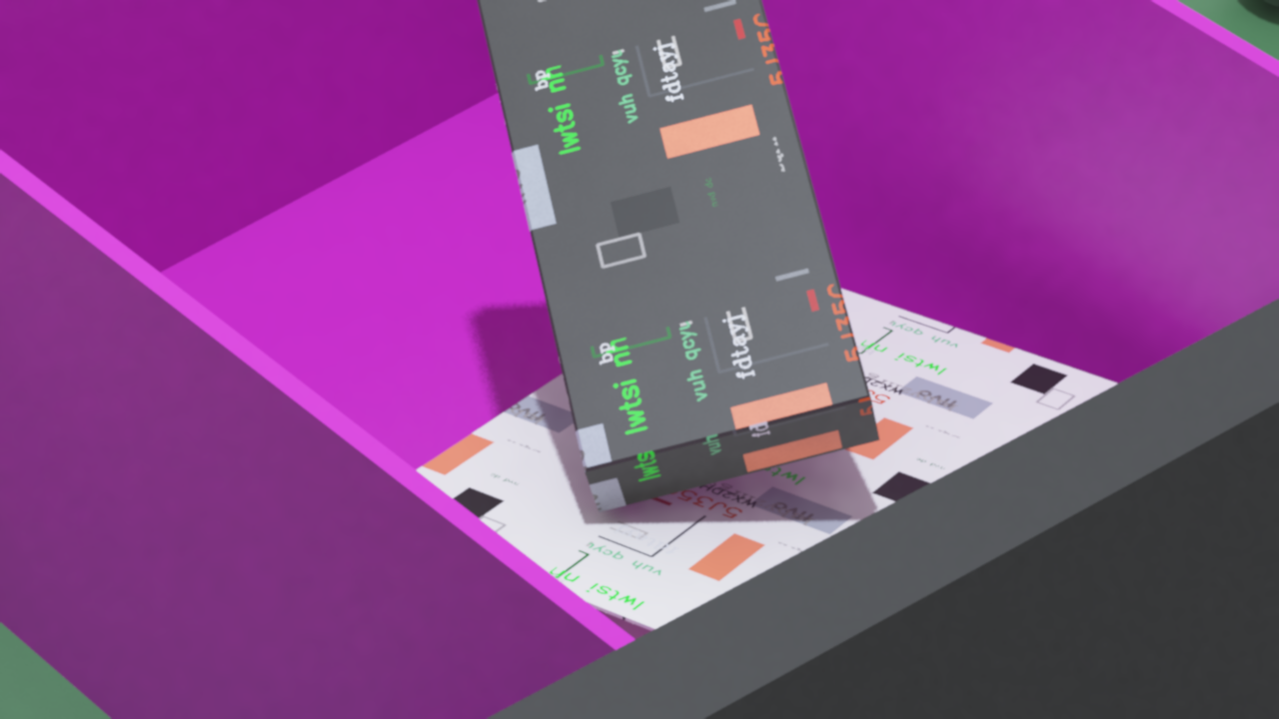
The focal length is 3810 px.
is the spot at pixel (468, 658) closer than 30 inches to the camera
Yes or no? -> no
Find which of the spot at pixel (643, 565) and the spot at pixel (801, 134) lies farther from the camera. -> the spot at pixel (801, 134)
Can you estimate how far the spot at pixel (959, 127) is from the spot at pixel (851, 482) in inches? -> 6.0 inches
What's the range from the camera to the spot at pixel (959, 127) in inches? -> 45.4 inches
Depth reading at the spot at pixel (851, 482) in inches? -> 41.3 inches
